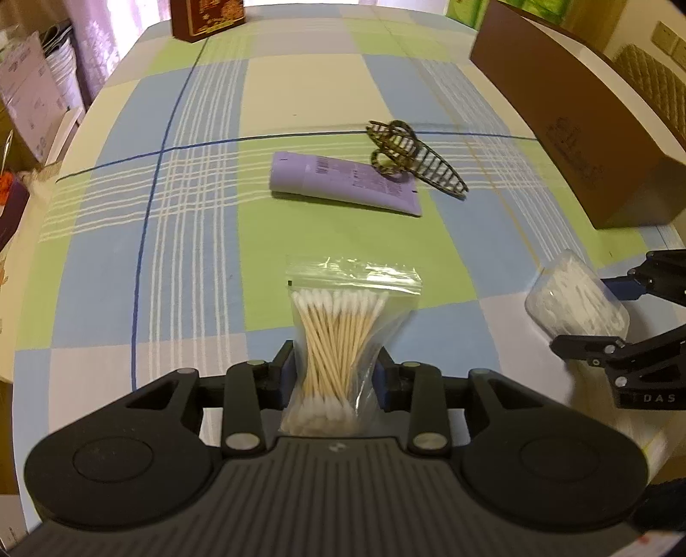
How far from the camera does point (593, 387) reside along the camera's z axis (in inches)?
6.60

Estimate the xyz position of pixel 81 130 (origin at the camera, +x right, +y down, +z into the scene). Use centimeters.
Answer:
(-29.2, -16.3, 24.8)

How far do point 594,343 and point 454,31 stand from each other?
23.81 inches

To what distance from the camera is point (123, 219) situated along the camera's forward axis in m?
0.20

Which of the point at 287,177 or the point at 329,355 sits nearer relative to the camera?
the point at 329,355

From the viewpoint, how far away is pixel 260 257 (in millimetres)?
198

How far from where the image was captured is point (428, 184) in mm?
242

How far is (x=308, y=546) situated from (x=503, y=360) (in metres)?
0.18

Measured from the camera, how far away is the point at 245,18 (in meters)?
0.40

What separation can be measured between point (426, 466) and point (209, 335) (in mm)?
148

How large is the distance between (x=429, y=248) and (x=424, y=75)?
0.27 meters

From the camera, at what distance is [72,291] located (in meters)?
0.17

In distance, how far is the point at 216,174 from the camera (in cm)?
22.9

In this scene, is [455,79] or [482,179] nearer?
[482,179]

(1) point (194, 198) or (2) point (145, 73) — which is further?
(2) point (145, 73)

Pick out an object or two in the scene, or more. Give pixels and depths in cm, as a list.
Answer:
- checked tablecloth (193,214): 21.0 cm
- purple tube (343,182): 20.9 cm
- large brown cardboard box (570,124): 24.6 cm

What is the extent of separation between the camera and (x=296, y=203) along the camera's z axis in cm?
22.0

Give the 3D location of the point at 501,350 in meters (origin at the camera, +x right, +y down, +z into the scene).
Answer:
(0.104, 0.049, 0.180)
